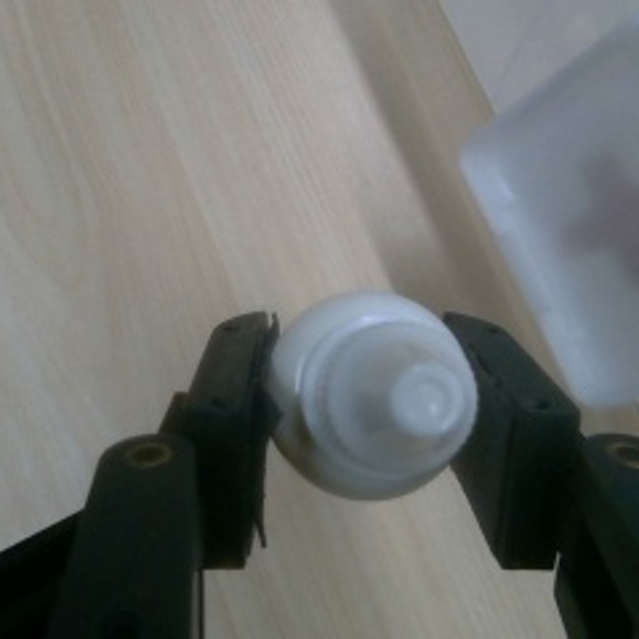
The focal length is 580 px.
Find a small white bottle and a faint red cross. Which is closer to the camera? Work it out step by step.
Small white bottle: at (376, 400), depth ≈ 7.6 cm
Faint red cross: at (635, 222), depth ≈ 12.1 cm
Depths: 7.6 < 12.1
Closer: small white bottle
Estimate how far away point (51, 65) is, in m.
0.196
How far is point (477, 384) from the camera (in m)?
0.087
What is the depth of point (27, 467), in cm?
18.0
